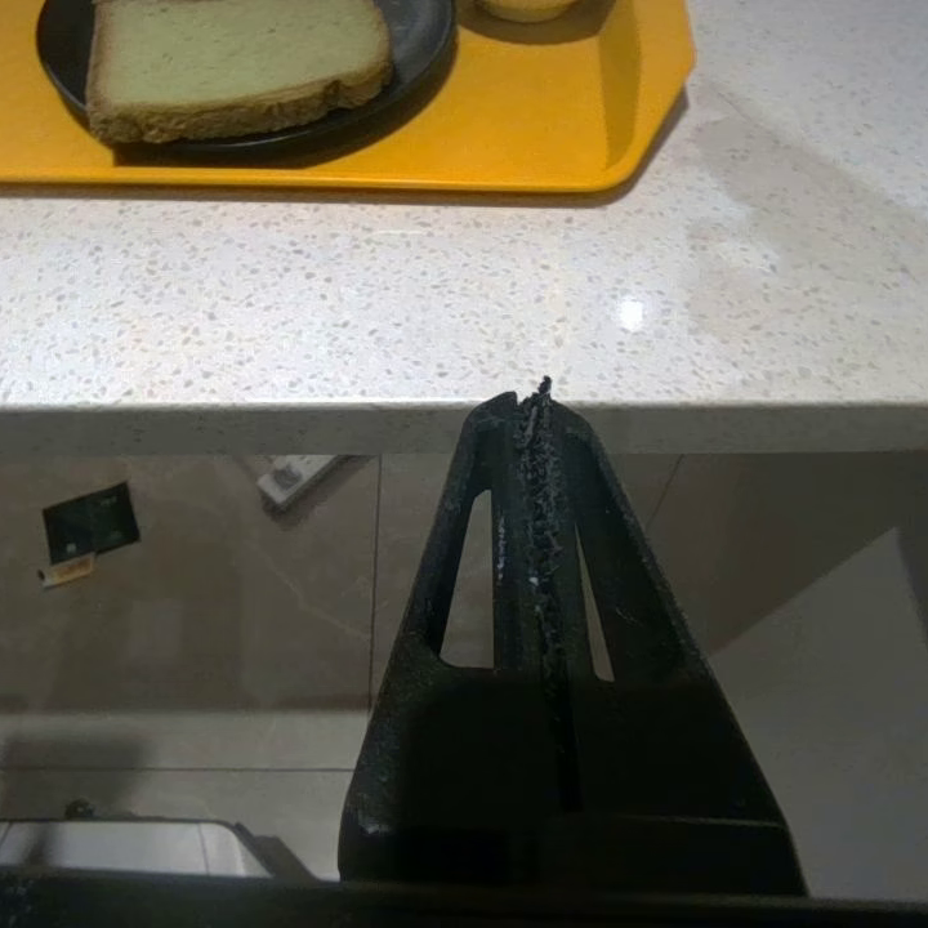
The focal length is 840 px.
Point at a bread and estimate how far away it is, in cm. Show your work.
Pixel: (214, 68)
Opposite edges: (89, 72), (391, 72)
Span in the image = 391 - 89 = 302 px
Physical span ≈ 13.3 cm
Depth = focal length × physical span / span in the image = 840 × 13.3 / 302 = 37.0 cm
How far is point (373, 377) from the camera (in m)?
0.331
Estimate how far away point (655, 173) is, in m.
0.390
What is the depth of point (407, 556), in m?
1.235
